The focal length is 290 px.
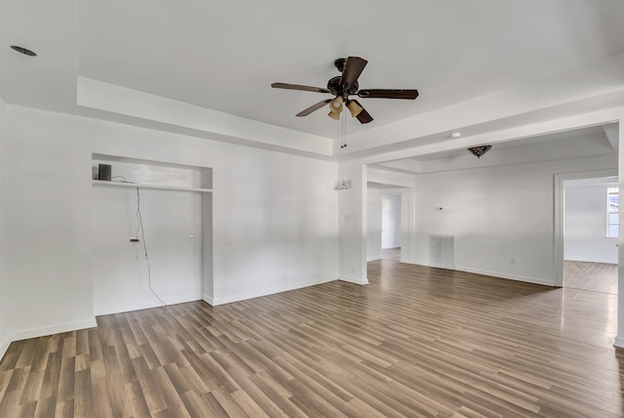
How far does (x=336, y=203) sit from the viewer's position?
648 cm

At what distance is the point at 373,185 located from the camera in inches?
330

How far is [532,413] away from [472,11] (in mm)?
2991

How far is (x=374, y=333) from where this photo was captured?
11.4ft

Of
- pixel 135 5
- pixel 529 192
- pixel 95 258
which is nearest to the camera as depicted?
pixel 135 5

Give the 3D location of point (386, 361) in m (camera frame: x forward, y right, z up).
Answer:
(2.82, 0.74, -1.51)

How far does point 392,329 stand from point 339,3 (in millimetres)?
3476

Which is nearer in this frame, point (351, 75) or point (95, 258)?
point (351, 75)

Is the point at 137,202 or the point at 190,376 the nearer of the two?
the point at 190,376

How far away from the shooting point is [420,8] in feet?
6.95

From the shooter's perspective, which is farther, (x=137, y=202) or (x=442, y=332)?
(x=137, y=202)

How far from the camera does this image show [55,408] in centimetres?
213

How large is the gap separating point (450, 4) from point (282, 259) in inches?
177

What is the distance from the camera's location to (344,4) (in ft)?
6.89

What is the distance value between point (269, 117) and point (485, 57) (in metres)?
2.92

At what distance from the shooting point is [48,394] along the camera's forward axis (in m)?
2.30

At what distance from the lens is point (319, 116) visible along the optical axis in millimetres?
4484

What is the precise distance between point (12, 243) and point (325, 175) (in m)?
4.90

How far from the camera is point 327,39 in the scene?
251cm

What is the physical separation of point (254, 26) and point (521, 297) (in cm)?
577

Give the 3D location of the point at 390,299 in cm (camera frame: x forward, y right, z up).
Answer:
(490, 135, -155)

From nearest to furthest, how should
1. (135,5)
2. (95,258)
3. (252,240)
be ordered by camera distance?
(135,5), (95,258), (252,240)

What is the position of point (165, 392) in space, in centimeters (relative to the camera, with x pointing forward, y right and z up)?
(233, -120, -149)
